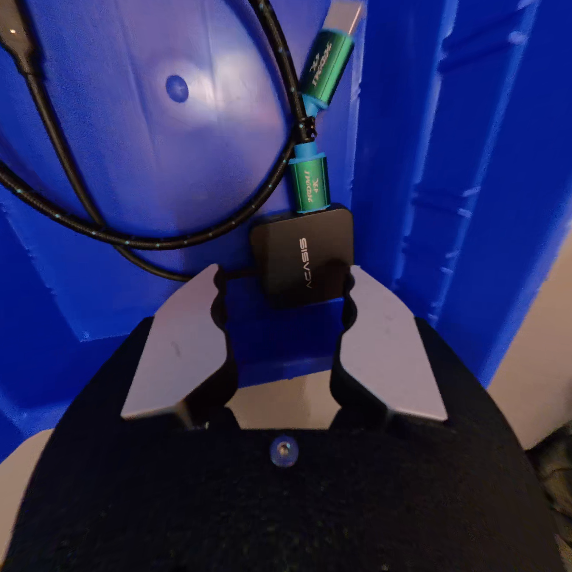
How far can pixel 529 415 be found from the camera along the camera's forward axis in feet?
1.199

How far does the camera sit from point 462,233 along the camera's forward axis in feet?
0.297

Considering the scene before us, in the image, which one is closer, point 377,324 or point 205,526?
point 205,526

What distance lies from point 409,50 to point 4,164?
6.82 inches

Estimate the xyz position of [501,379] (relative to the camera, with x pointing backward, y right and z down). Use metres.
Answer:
(-0.298, 0.268, 0.117)

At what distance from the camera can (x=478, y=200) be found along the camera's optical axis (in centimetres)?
8.3

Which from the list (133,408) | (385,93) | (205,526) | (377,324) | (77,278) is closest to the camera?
(205,526)

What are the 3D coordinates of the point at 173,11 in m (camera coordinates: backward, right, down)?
(-0.100, -0.047, -0.114)

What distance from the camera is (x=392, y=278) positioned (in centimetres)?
12.7

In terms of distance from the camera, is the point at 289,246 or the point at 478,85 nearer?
the point at 478,85

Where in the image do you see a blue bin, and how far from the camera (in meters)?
(464, 185), 0.086 meters

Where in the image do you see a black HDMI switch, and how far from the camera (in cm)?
(301, 256), 14.2 cm

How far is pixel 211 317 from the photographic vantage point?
8.9 centimetres

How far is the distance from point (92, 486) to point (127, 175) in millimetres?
129

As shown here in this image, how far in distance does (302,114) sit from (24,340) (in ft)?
0.603

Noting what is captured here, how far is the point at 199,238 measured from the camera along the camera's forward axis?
134 mm

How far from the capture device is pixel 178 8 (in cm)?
10.0

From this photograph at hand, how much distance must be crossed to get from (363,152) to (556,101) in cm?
8.0

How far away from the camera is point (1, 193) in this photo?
0.114 meters
